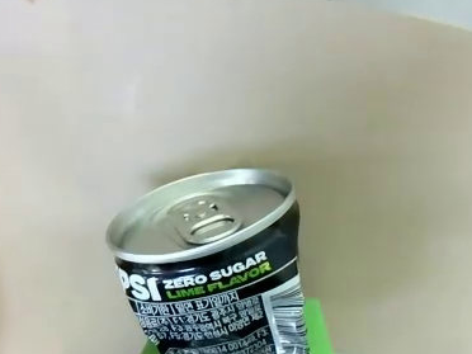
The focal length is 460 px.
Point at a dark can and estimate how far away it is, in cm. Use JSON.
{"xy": [206, 248], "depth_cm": 10.6}
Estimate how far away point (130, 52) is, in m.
0.126
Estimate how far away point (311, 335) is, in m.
0.125
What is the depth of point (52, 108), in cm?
13.5
